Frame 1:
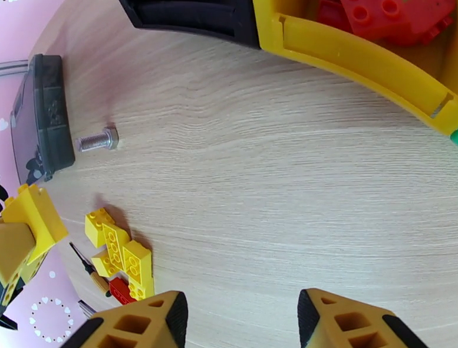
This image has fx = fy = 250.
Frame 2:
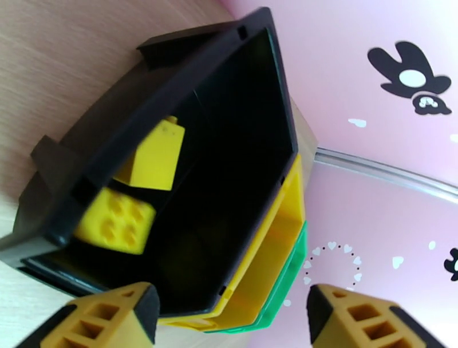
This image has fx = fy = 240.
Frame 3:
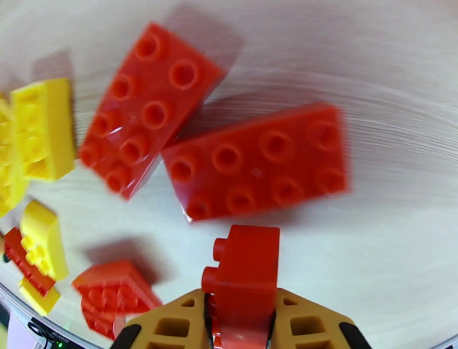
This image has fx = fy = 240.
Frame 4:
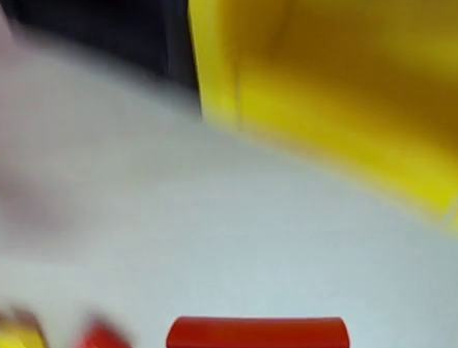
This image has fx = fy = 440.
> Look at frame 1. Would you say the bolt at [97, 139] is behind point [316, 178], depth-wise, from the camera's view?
Yes
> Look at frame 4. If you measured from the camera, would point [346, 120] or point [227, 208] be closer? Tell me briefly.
The nearer one is point [346, 120].
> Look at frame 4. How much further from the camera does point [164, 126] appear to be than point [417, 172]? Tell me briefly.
Around 0.074 meters deeper.
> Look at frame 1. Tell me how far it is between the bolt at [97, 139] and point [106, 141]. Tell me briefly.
Straight line: 0.014 meters.
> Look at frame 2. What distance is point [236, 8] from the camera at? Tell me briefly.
It's roughly 0.182 meters from the lens.
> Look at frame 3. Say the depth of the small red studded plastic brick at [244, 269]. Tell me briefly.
Roughly 0.071 meters from the viewpoint.
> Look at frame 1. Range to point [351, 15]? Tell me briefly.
It's about 0.086 meters away.
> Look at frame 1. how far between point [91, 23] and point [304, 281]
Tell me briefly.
0.396 meters or so.
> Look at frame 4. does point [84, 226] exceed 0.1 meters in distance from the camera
Yes
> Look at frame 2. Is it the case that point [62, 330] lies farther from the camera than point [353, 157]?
No
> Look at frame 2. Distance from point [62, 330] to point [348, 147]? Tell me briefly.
Around 0.586 meters, point to point.
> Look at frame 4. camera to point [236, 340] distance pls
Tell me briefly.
About 0.071 meters from the camera.
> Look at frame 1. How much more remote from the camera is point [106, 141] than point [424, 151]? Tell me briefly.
by 0.128 meters
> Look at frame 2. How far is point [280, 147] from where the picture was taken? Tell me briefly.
Estimated at 0.184 meters.
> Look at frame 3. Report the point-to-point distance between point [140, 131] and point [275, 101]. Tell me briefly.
Just about 0.052 meters.
